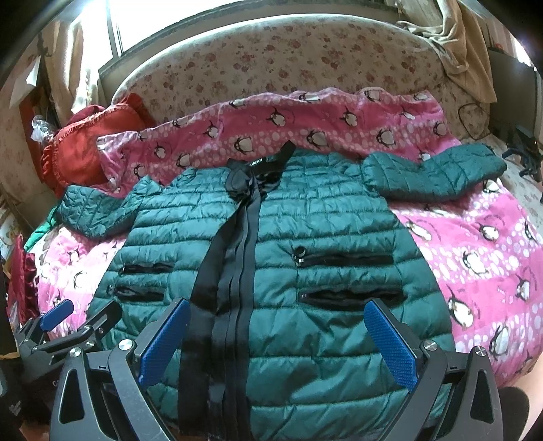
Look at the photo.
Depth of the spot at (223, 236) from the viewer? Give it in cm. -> Looks like 26.2 cm.
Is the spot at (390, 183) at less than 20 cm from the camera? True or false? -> False
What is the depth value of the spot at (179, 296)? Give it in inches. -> 8.2 in.
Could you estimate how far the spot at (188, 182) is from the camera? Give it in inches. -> I'd say 18.0 in.
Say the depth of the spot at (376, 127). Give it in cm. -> 44.1 cm.
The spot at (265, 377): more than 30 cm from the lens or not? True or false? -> False
